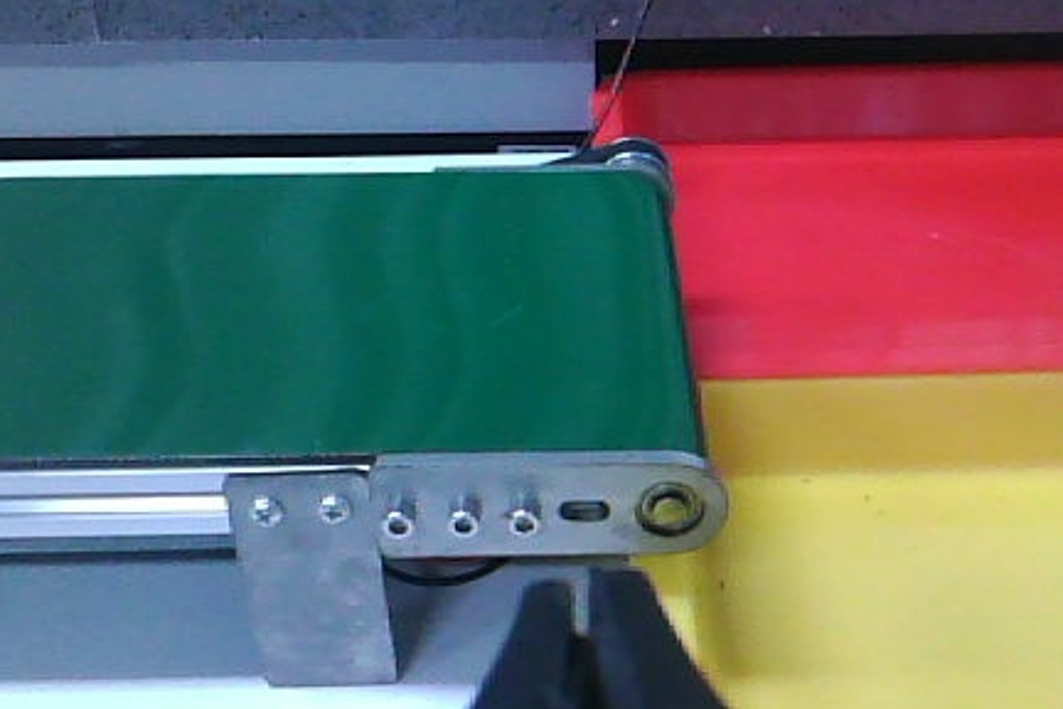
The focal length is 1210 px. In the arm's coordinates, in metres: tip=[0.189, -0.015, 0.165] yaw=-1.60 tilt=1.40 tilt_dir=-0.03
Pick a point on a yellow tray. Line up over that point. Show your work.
Yellow tray: pixel (1027, 641)
Spot straight below the gripper: below the image
Gap right in the image ≈ 0.110 m
Gap up in the image ≈ 0.150 m
Image right, in the arm's axes = (cos(yaw), sin(yaw)) = (cos(-1.60), sin(-1.60)) = (-0.029, -1.000)
Image up, in the arm's axes = (-sin(yaw), cos(yaw)) = (1.000, -0.029)
Move = gap right × image right + gap up × image up = 0.110 × (-0.029, -1.000) + 0.150 × (1.000, -0.029) = (0.147, -0.114) m
Goal = tip + move = (0.189, -0.015) + (0.147, -0.114) = (0.336, -0.129) m
Length of the move = √(0.147² + (-0.114)²) = 0.186 m
Lined up to begin with (within 0.02 m)? 0.186 ≥ 0.02, so no
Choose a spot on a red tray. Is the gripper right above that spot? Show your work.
Red tray: pixel (978, 220)
Spot straight below the gripper: below the image
Gap right in the image ≈ 0.161 m
Gap up in the image ≈ 0.385 m
Image right, in the arm's axes = (cos(yaw), sin(yaw)) = (cos(-1.60), sin(-1.60)) = (-0.029, -1.000)
Image up, in the arm's axes = (-sin(yaw), cos(yaw)) = (1.000, -0.029)
Move = gap right × image right + gap up × image up = 0.161 × (-0.029, -1.000) + 0.385 × (1.000, -0.029) = (0.380, -0.172) m
Goal = tip + move = (0.189, -0.015) + (0.380, -0.172) = (0.569, -0.187) m
Length of the move = √(0.380² + (-0.172)²) = 0.417 m
Lined up (within 0.02 m)? 0.417 ≥ 0.02, so no
